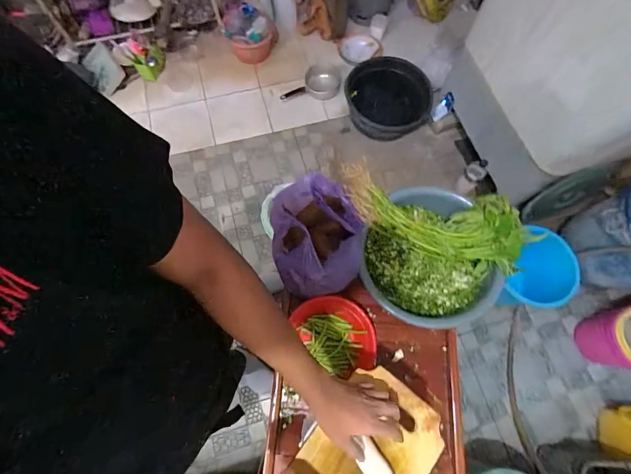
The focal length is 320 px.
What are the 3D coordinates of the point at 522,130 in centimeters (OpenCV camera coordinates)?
(78.5, -40.2, 120.8)

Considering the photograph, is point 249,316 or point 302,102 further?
point 302,102

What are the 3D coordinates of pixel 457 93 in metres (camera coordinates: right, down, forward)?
(0.655, -0.661, 1.469)

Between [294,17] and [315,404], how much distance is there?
1.989 m

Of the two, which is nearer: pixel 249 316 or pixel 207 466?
pixel 249 316

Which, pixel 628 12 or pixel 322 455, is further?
pixel 628 12

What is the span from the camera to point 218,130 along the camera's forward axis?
1623mm

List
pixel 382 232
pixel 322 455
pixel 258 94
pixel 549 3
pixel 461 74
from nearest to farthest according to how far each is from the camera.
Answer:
pixel 322 455 → pixel 382 232 → pixel 549 3 → pixel 461 74 → pixel 258 94

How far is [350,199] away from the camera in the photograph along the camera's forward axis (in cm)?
70.3

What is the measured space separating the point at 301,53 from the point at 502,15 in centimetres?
96.7

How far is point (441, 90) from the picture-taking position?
5.257 ft

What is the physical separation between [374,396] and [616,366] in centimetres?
144.3

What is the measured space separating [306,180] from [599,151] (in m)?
0.993

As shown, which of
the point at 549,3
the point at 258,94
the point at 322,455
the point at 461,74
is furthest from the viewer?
the point at 258,94

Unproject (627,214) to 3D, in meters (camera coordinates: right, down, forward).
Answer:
(1.118, -0.081, 1.141)

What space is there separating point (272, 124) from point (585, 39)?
1250 mm

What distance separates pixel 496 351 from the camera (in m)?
1.384

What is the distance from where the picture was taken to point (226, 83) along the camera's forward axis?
1721mm

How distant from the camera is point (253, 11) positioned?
1.611 m

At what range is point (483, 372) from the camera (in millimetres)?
1298

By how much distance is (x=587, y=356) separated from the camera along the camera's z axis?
1.373 m

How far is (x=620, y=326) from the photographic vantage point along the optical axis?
1.220m

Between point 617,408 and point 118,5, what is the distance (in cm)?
284.8
